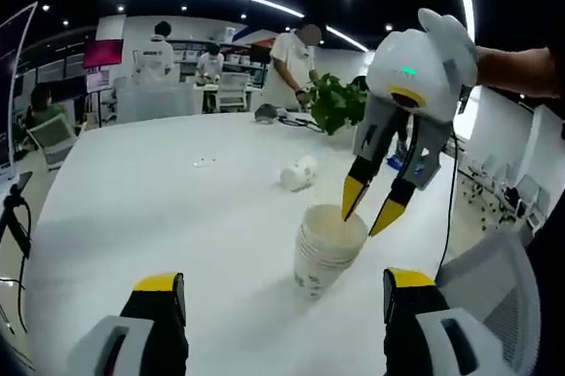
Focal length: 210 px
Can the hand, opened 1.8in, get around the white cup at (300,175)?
no

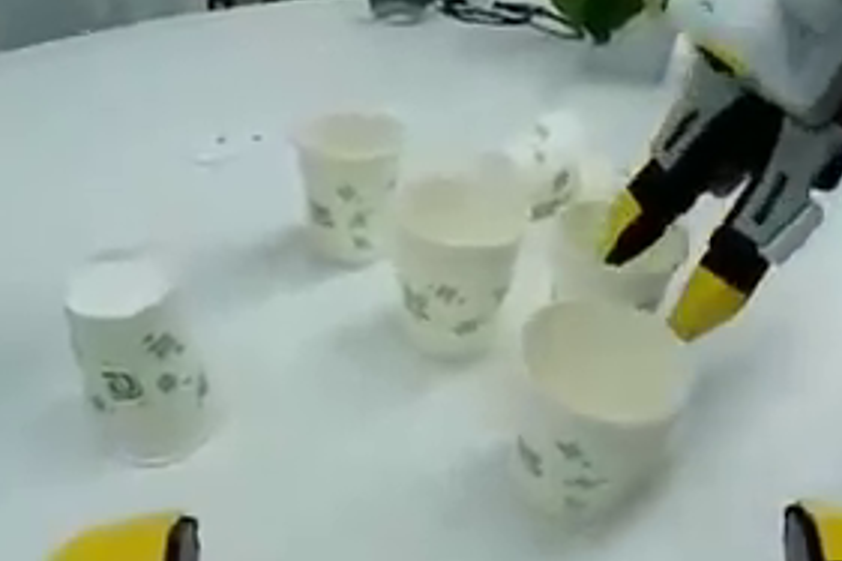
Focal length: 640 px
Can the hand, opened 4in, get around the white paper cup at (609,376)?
yes

